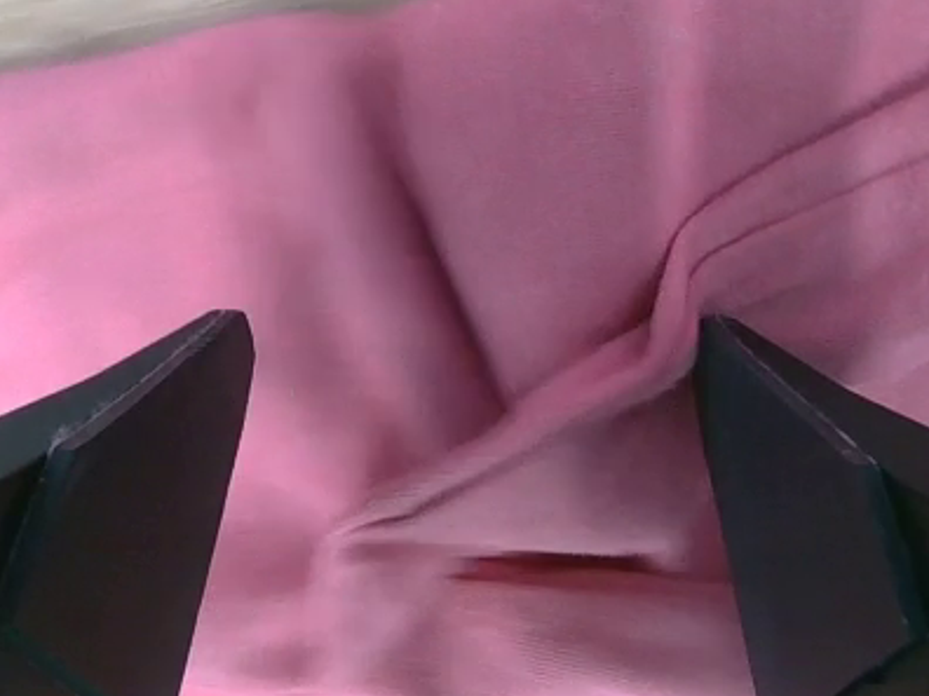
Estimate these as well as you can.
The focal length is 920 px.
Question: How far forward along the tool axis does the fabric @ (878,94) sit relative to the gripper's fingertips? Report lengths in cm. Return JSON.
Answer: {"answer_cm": 1.7}

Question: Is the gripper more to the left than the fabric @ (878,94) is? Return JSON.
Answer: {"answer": true}

